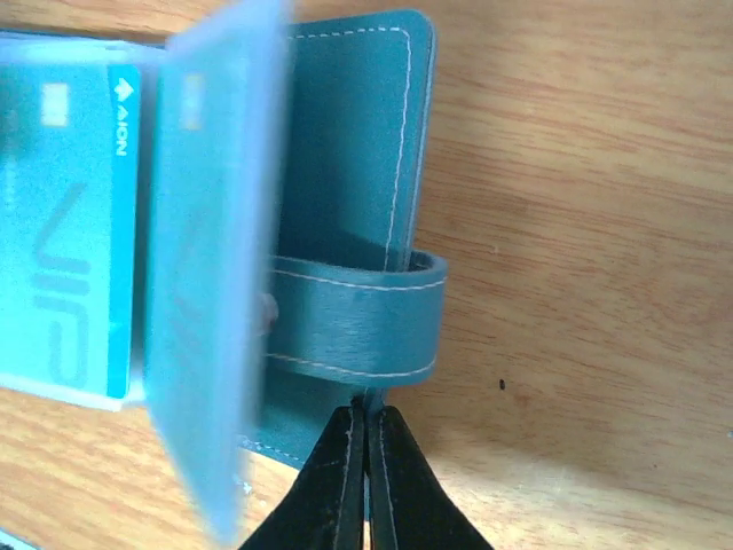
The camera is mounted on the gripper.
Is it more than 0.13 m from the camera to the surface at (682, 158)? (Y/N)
N.
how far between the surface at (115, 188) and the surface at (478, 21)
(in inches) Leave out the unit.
3.8
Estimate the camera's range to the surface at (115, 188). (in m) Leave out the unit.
0.112
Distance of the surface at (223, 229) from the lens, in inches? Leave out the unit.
3.5
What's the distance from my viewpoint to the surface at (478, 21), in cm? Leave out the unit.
10.1
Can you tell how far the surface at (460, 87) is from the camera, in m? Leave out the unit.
0.104
